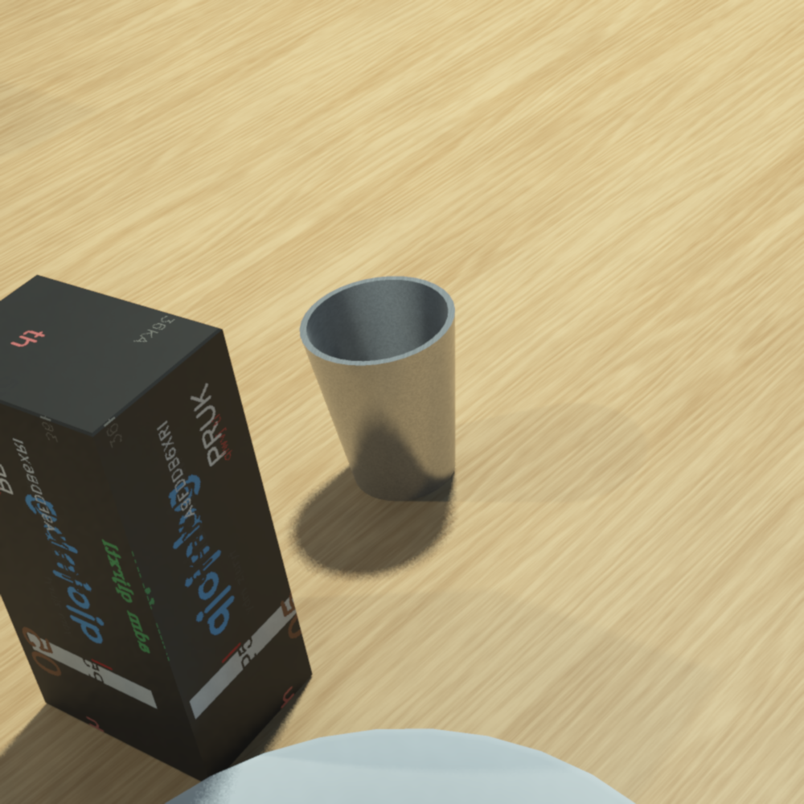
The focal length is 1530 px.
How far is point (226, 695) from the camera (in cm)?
57.4
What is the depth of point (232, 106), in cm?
106.5
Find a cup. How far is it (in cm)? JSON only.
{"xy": [393, 394], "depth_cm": 65.4}
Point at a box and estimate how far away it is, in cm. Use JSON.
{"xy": [139, 528], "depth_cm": 50.9}
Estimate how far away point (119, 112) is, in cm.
108.5
